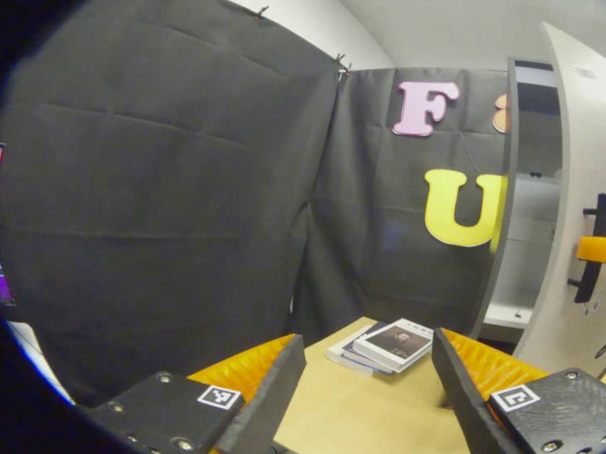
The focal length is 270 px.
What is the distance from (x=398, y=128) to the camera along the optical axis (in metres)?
1.110

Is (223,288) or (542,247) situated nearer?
(542,247)

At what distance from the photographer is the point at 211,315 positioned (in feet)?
3.433

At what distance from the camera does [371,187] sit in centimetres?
119.3

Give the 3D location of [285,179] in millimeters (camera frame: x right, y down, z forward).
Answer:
(-85, -246, 1208)

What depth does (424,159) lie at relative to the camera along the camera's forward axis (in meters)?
1.020

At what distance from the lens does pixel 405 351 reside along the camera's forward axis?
0.661 metres

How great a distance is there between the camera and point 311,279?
4.245ft

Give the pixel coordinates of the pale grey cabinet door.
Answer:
(604, 143)

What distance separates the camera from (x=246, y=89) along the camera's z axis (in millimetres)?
999

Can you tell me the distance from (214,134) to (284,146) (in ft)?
1.156

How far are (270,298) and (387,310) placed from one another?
556mm

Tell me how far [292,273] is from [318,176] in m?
0.568

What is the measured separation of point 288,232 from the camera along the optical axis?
1272 millimetres

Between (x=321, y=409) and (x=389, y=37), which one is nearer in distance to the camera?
(x=321, y=409)

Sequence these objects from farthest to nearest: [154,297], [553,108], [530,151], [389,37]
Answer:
1. [389,37]
2. [154,297]
3. [530,151]
4. [553,108]

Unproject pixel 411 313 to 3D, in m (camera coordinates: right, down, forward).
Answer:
(0.456, 0.447, 1.036)

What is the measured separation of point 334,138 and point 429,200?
0.595m

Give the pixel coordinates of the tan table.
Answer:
(371, 429)
